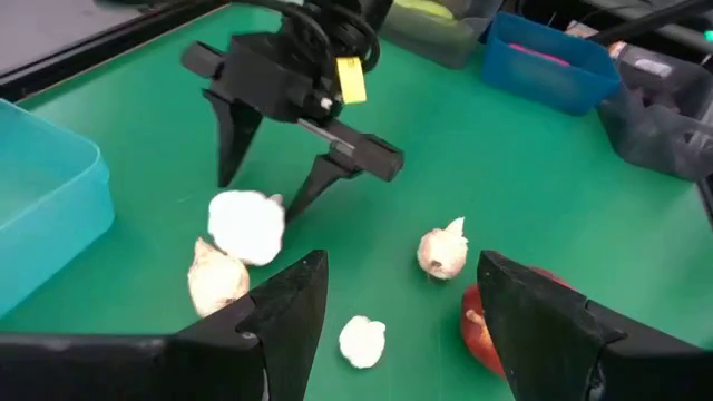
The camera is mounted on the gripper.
jaw tips to the red apple forward along the gripper's axis:
109 mm.
the teal bin at x=56, y=198 axial distance ahead of gripper:
110 mm.
left or right from the gripper to the red apple:
Right.
lateral correction for the teal bin at x=56, y=198:
Left by 197 mm.
Vertical fingertip aim correction toward the red apple (wrist cam):
Down.
